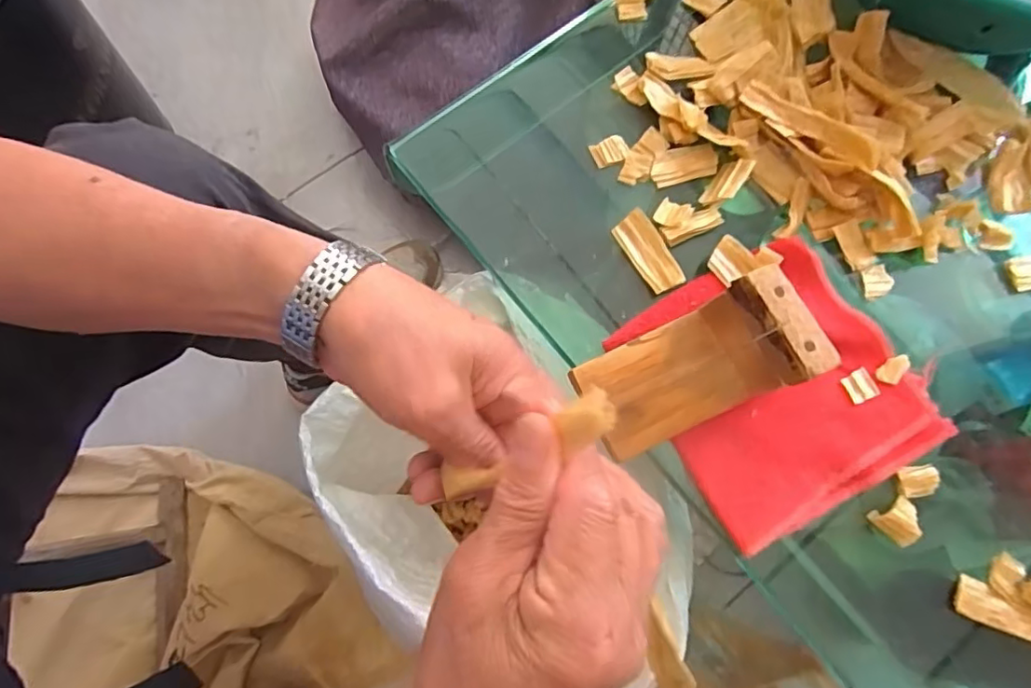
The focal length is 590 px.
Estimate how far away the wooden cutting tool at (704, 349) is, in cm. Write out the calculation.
Edges: (603, 437), (817, 320)
Physical size across the view ≈ 13.4 cm
Size in pixels = √((817 - 603)² + (437 - 320)²) = 244 px
Distance = focal length × physical size / size in pixels = 590 × 13.4 / 244 = 32.4 cm
